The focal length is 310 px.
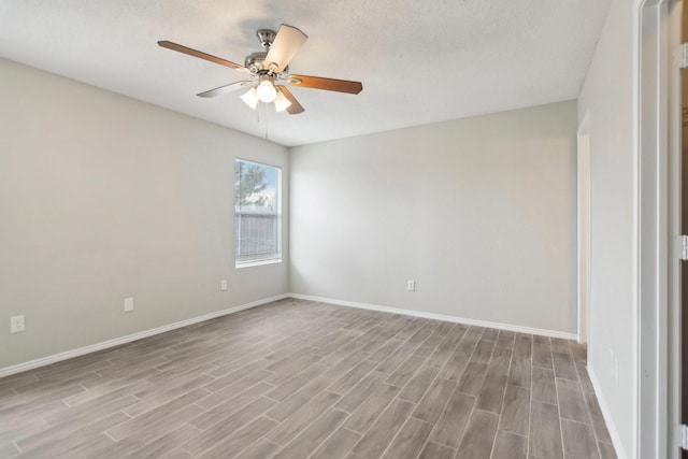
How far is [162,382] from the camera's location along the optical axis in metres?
2.43

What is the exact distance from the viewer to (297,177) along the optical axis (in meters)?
5.25

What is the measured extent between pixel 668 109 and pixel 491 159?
251 cm

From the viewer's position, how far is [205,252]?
4023 mm

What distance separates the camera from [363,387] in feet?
7.79

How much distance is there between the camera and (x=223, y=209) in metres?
4.25

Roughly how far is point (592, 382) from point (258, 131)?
15.0ft

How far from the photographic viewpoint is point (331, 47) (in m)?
2.32

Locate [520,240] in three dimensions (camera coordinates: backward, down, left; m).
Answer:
(-3.57, 0.12, -2.04)

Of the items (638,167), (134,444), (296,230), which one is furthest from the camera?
(296,230)

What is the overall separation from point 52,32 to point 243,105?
160 cm

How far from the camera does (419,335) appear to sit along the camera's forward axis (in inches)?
136

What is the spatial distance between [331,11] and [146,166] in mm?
2637

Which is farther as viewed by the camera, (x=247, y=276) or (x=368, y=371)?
(x=247, y=276)

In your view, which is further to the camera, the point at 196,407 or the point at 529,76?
the point at 529,76

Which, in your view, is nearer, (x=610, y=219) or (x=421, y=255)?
(x=610, y=219)

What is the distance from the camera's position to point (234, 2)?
1.86 metres

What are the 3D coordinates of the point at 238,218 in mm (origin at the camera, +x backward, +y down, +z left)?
(-4508, -157, 1542)

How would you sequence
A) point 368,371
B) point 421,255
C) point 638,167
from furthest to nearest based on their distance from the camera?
point 421,255 > point 368,371 > point 638,167

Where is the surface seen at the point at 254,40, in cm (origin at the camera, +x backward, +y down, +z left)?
(-224, -137, 65)

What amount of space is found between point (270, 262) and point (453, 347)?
119 inches

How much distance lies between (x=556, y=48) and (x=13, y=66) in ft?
14.1

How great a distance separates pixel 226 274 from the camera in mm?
4273
